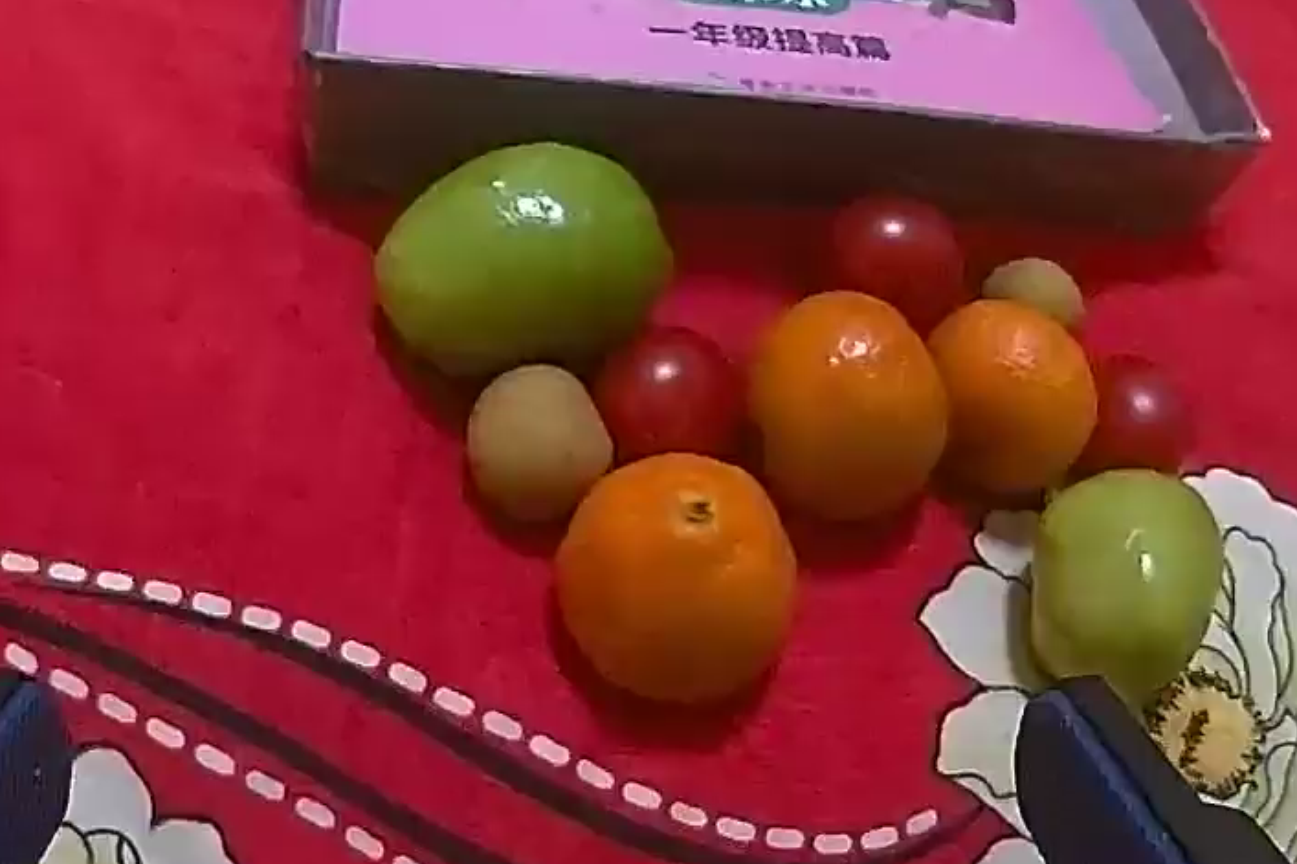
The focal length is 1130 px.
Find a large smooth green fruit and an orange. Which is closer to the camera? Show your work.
Large smooth green fruit: pixel (531, 255), depth ≈ 19.8 cm
Orange: pixel (672, 562), depth ≈ 17.3 cm
Depths: 17.3 < 19.8
Answer: orange
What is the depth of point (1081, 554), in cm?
19.0
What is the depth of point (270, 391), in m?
0.205
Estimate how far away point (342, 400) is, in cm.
20.7
